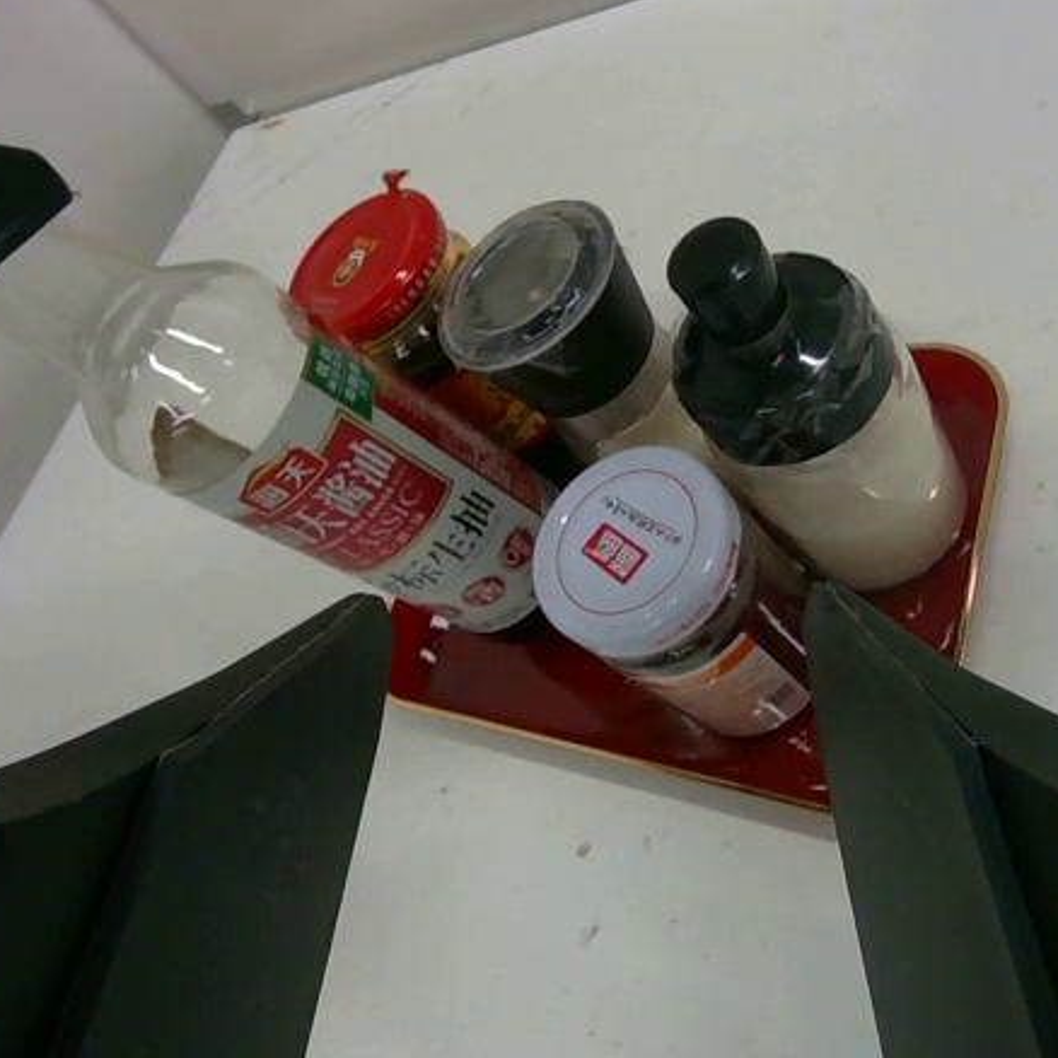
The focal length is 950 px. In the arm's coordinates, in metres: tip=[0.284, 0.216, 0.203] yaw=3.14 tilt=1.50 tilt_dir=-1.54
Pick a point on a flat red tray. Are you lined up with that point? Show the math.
Flat red tray: pixel (943, 564)
Spot straight below the gripper: (910, 864)
Gap right in the picture ~ 0.030 m
Gap up in the picture ~ 0.090 m
Picture right, in the arm's axes = (cos(yaw), sin(yaw)) = (cos(3.14), sin(3.14)) = (-1.000, 0.002)
Picture up, in the arm's axes = (-sin(yaw), cos(yaw)) = (-0.002, -1.000)
Move = gap right * picture right + gap up * picture up = 0.030 * (-1.000, 0.002) + 0.090 * (-0.002, -1.000) = (-0.030, -0.090) m
New position = tip + move = (0.284, 0.216) + (-0.030, -0.090) = (0.254, 0.126) m
Length of the move = sqrt((-0.030)**2 + (-0.090)**2) = 0.095 m
Lined up (within 0.02 m)? 0.095 >= 0.02, so no
